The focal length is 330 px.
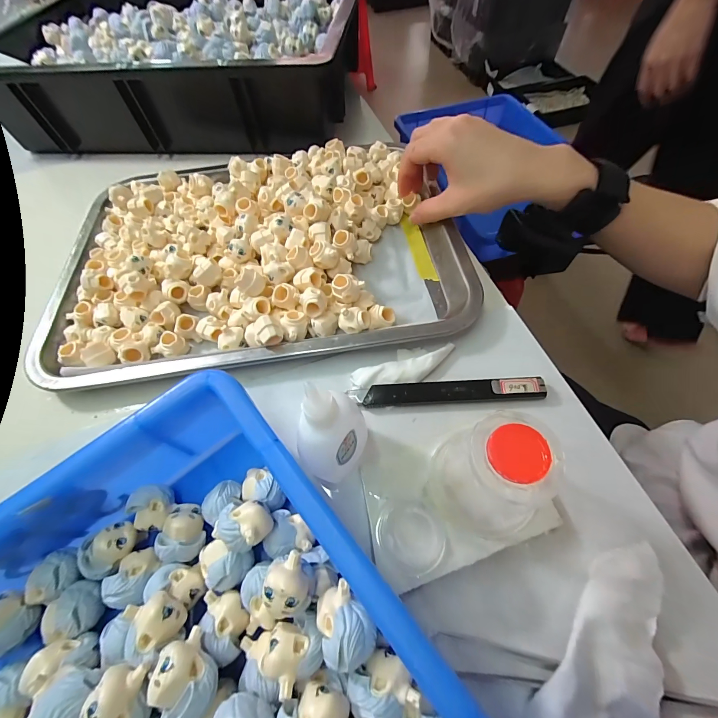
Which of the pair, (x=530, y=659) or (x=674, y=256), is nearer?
(x=530, y=659)

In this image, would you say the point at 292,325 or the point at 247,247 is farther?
the point at 247,247

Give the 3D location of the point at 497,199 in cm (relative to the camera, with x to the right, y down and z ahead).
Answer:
(10.9, -12.5, 25.8)

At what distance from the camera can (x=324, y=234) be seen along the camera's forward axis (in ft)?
0.91

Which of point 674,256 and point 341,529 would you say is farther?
point 674,256

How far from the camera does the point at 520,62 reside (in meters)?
1.98

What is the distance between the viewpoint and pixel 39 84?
35.9cm

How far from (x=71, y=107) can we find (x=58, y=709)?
0.55 metres

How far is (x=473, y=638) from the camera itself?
16.5 cm

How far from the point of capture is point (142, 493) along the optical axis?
0.19 m

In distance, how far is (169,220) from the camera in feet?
1.06

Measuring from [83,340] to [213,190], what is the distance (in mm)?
184

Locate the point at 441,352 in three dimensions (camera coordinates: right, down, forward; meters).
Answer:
(0.060, -0.005, 0.241)

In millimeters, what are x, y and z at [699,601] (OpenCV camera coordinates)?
(172, 123, 166)

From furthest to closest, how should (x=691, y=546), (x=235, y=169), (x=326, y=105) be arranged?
(x=326, y=105) > (x=235, y=169) > (x=691, y=546)

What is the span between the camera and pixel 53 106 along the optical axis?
38.0 centimetres

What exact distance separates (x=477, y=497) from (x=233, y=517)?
5.23 inches

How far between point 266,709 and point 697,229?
0.39 m

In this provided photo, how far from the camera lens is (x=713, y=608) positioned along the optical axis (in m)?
0.16

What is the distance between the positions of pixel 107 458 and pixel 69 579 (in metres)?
0.07

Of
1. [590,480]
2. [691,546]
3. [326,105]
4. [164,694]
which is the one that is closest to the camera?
[164,694]

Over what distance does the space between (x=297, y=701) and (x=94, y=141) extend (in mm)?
600

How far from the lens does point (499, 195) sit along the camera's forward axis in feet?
0.83
